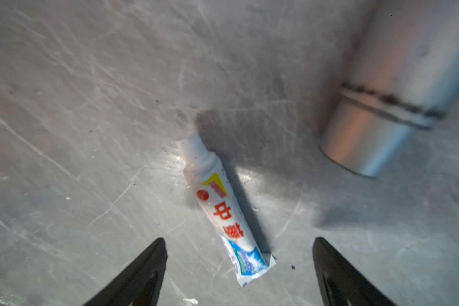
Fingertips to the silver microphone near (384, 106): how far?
8.8cm from the fingertips.

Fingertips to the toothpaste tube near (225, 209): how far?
2.4cm from the fingertips.

